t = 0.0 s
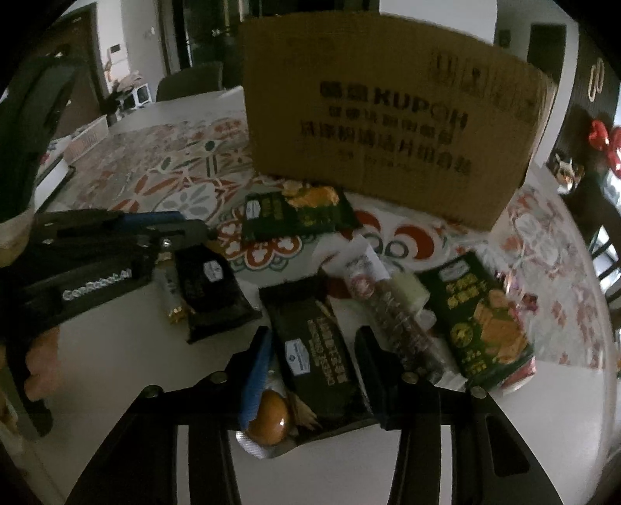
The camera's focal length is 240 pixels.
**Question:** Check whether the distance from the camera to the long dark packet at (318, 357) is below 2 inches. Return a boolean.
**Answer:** False

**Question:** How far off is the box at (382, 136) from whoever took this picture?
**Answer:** About 5.8 inches.

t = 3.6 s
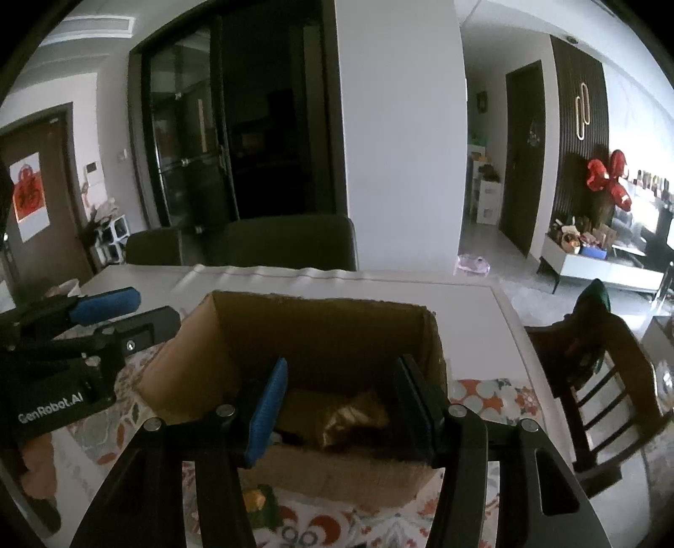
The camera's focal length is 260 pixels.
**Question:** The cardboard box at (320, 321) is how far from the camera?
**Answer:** About 9.8 inches.

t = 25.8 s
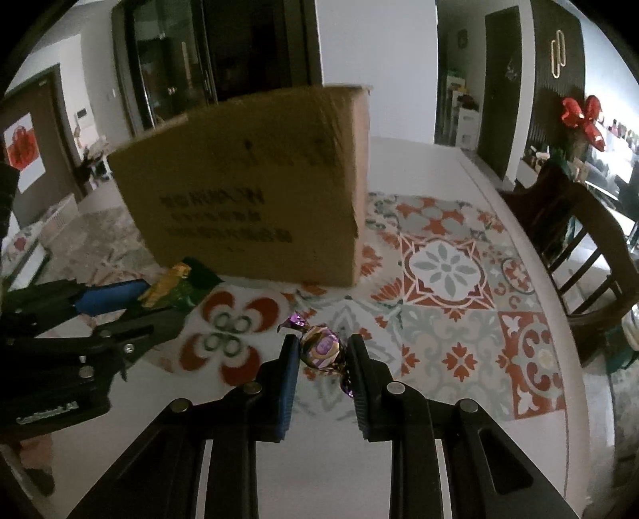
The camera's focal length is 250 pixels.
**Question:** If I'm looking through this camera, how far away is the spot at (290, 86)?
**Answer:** About 45.6 inches.

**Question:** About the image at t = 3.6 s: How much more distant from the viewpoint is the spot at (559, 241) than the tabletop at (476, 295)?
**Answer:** About 41.0 inches.

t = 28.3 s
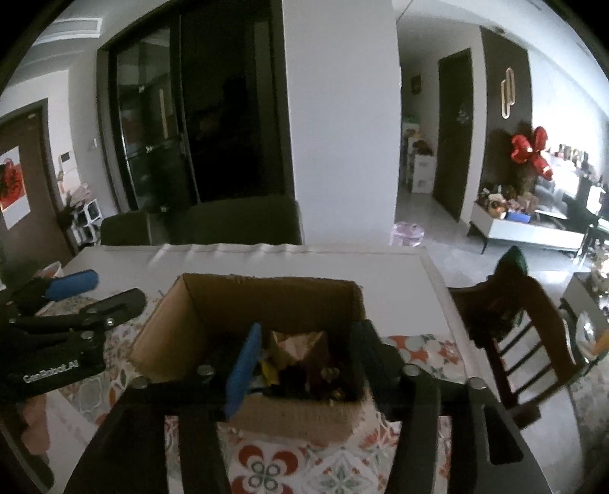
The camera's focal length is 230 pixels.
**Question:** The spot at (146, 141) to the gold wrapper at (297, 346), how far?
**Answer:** About 72.4 inches.

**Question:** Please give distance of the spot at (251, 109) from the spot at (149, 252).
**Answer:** About 42.7 inches.

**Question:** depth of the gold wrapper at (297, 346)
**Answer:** About 11.6 inches.

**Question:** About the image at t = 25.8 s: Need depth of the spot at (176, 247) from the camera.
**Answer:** About 8.4 inches.

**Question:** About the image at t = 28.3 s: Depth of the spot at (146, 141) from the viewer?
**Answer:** About 50.1 inches.

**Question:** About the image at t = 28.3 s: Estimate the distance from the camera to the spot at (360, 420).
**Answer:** About 9.9 inches.

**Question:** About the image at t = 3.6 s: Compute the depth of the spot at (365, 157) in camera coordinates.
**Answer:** About 44.0 inches.

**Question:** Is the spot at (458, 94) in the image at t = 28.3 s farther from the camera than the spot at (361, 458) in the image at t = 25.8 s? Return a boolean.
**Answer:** True

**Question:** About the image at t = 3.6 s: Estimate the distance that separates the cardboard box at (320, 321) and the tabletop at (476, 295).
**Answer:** About 14.8 inches.

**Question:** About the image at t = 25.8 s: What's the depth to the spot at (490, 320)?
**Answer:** About 6.7 inches.

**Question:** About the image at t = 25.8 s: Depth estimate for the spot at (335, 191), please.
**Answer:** About 5.5 inches.

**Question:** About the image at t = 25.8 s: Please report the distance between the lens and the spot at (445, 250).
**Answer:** About 9.2 inches.

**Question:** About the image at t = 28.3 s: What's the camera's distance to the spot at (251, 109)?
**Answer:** About 47.5 inches.

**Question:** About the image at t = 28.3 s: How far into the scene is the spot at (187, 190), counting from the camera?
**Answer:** About 58.4 inches.

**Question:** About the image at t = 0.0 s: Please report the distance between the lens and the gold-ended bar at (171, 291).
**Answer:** About 5.1 inches.

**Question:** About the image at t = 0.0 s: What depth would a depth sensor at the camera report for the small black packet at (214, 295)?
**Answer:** About 5.0 inches.

